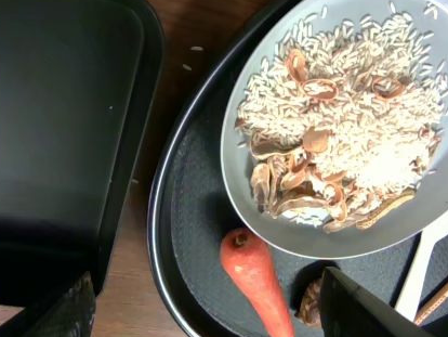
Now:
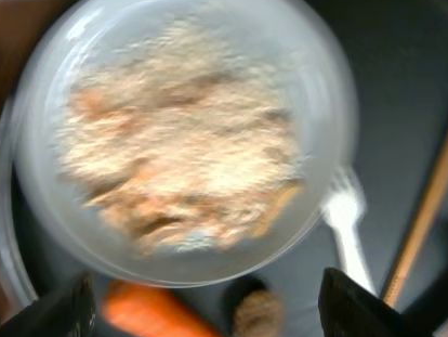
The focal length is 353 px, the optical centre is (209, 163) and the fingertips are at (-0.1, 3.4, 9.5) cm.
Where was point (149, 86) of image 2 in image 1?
[357, 66]
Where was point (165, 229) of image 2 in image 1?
[303, 199]
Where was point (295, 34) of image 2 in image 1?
out of view
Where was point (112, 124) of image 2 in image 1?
[316, 89]
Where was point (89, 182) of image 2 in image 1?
[261, 135]
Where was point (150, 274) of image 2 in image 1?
[265, 235]
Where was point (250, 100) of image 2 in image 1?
[423, 108]
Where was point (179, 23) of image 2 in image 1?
[398, 17]
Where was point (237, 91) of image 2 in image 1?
[418, 97]
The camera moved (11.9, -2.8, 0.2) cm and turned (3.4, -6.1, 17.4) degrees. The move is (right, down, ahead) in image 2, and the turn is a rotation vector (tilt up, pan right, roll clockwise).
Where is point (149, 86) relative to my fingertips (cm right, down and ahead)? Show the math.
In image 1: (357, 66)
Lens distortion: small
With the camera's turn undone = (357, 66) rotated by (-3.4, 6.1, -17.4) degrees = (365, 38)
Shift in x = 365 - 149 = 216 px
Pixels from centre = 365 - 209 = 156 px
Depth = (focal length * move right - pixels from centre * move ahead) / shift = (353 * 11.9 - 156 * 0.2) / 216 = (4200.7 - 31.2) / 216 = 4169.5 / 216 = 19.3 cm
Right of the camera = (x - centre x) * depth / focal length = (149 - 209) * 19.3 / 353 = -3.3 cm
Down from the camera = (y - centre y) * depth / focal length = (86 - 163) * 19.3 / 353 = -4.2 cm
Offset = (right, down, depth) - fingertips = (-3.3, -4.2, 19.3) - (-0.1, 3.4, 9.5) = (-3.2, -7.6, 9.8) cm
Would closing now pinch that exact spot? no
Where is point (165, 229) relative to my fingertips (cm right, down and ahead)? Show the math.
In image 1: (303, 199)
Lens distortion: small
With the camera's turn undone = (303, 199) rotated by (-3.4, 6.1, -17.4) degrees = (355, 185)
Shift in x = 355 - 165 = 190 px
Pixels from centre = 355 - 209 = 146 px
Depth = (focal length * move right - pixels from centre * move ahead) / shift = (353 * 11.9 - 146 * 0.2) / 190 = (4200.7 - 29.2) / 190 = 4171.5 / 190 = 22.0 cm
Right of the camera = (x - centre x) * depth / focal length = (165 - 209) * 22.0 / 353 = -2.7 cm
Down from the camera = (y - centre y) * depth / focal length = (229 - 163) * 22.0 / 353 = 4.1 cm
Offset = (right, down, depth) - fingertips = (-2.7, 4.1, 22.0) - (-0.1, 3.4, 9.5) = (-2.6, 0.7, 12.5) cm
Would closing now pinch that exact spot? no
